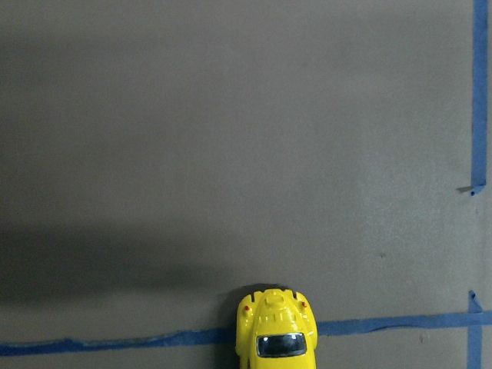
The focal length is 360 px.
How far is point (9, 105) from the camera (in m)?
0.196
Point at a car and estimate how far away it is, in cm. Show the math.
Location: (275, 330)
Opposite edges: (237, 328), (316, 328)
Size in the image = 316 - 237 = 79 px
Physical size: about 4.4 cm
Distance from the camera = focal length * physical size / size in the image = 360 * 4.4 / 79 = 20.1 cm
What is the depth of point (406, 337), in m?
0.229
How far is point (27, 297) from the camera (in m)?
0.204
